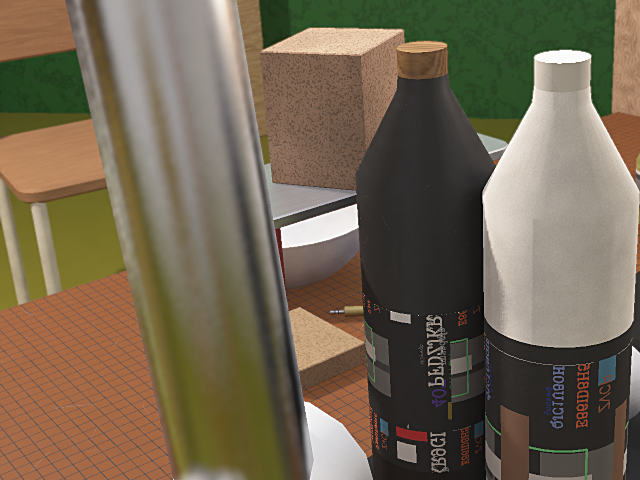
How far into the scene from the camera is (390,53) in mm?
694

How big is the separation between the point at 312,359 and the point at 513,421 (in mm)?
278

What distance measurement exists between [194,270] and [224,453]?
0.096 m

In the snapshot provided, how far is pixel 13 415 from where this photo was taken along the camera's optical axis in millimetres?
857

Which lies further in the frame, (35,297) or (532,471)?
(35,297)

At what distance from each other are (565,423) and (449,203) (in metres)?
0.145

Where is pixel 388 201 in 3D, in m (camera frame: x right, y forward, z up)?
(0.041, 0.611, 0.023)

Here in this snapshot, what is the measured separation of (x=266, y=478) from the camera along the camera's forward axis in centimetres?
50.7

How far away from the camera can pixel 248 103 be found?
0.467 meters

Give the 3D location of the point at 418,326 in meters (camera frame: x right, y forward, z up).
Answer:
(0.061, 0.635, -0.053)

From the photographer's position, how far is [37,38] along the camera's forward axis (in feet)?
7.263

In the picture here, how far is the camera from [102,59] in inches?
17.17

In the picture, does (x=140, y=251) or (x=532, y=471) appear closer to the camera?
(x=140, y=251)

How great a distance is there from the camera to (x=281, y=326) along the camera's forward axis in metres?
0.498

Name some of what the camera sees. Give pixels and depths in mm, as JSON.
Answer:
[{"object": "box", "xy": [326, 102], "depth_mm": 673}]

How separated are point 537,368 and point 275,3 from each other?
3342 mm

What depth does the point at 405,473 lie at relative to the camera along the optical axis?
0.683 m

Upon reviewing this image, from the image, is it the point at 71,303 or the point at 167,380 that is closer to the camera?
the point at 167,380
